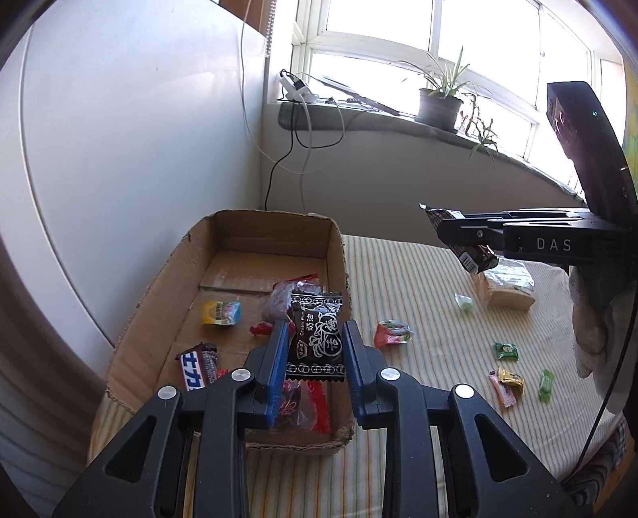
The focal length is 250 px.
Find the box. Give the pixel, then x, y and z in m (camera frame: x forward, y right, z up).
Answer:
(239,238), at (0.324, -0.108, 0.029)

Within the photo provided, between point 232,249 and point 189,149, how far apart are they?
16.0 centimetres

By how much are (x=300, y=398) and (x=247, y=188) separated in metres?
0.522

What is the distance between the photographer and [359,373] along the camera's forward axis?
81 mm

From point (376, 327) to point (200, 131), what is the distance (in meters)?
0.363

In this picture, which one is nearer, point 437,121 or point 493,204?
point 437,121

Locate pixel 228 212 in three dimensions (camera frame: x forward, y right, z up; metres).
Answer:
(0.301, -0.117, 0.060)

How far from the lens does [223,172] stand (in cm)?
42.5

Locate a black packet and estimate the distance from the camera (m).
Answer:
[315,339], 0.120 m

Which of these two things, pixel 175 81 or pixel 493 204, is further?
pixel 493 204

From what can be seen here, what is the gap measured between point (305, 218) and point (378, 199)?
0.438 meters

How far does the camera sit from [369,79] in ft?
3.560

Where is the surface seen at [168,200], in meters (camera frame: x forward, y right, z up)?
(0.266, -0.190, 0.075)

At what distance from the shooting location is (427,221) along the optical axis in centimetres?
71.6

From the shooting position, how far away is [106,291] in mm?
168

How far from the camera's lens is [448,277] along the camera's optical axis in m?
0.340

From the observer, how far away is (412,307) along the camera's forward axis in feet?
0.933

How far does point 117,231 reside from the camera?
0.180m

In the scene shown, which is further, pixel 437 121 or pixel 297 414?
pixel 437 121
